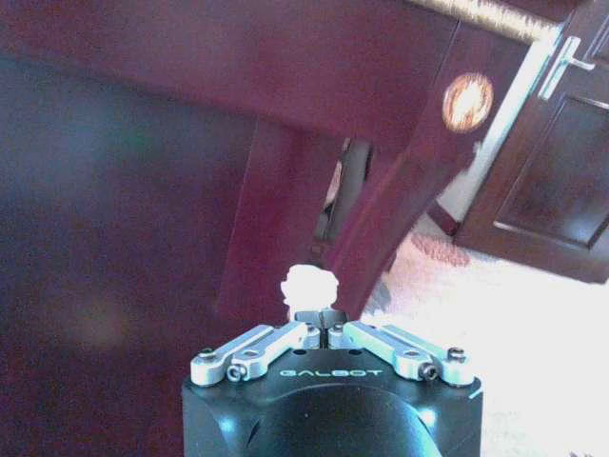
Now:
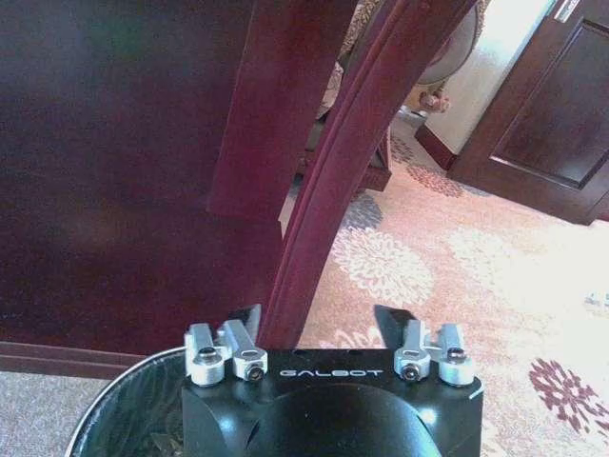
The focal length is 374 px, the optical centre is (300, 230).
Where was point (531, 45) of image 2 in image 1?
[519, 120]
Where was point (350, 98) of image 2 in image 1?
[346, 248]
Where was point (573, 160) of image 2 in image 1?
[578, 221]
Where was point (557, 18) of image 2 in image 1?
[539, 96]
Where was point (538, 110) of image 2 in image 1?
[535, 178]
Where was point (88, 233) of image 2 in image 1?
[99, 352]
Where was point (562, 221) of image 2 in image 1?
[575, 281]
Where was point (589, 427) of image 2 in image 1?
out of view
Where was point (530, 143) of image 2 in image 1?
[531, 208]
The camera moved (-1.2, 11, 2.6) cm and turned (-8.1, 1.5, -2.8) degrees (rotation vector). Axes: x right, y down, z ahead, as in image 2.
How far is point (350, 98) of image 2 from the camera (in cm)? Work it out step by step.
In image 1: (346, 248)
Lens distortion: small
With the camera's turn undone = (346, 248) rotated by (8.1, -1.5, 2.8) degrees = (337, 197)
Shift in y = 197 - 98 = 99 px
Pixels from centre = 197 - 230 = -33 px
Depth = (focal length * move down - pixels from centre * move ahead) / shift = (374 * 11 - (-33) * 2.6) / 99 = (4114 - (-85.8)) / 99 = 4199.8 / 99 = 42.4 cm
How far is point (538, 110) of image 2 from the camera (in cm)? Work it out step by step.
In image 1: (535, 178)
Lens distortion: small
With the camera's turn undone = (535, 178) rotated by (8.1, -1.5, 2.8) degrees = (531, 136)
Shift in y = 136 - 110 = 26 px
Pixels from centre = 136 - 230 = -94 px
Depth = (focal length * move down - pixels from centre * move ahead) / shift = (374 * 11 - (-94) * 2.6) / 26 = (4114 - (-244.4)) / 26 = 4358.4 / 26 = 167.6 cm
